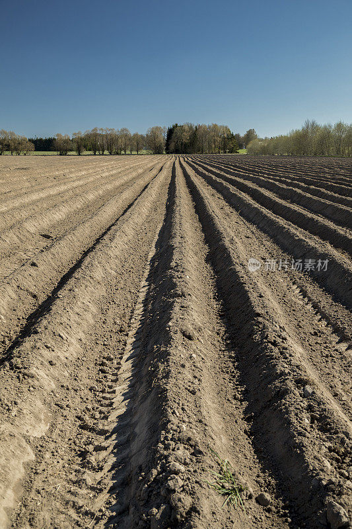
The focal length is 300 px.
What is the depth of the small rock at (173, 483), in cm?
240.8
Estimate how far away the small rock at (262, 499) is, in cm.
254.7
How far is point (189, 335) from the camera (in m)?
4.47
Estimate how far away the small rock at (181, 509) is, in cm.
228.7
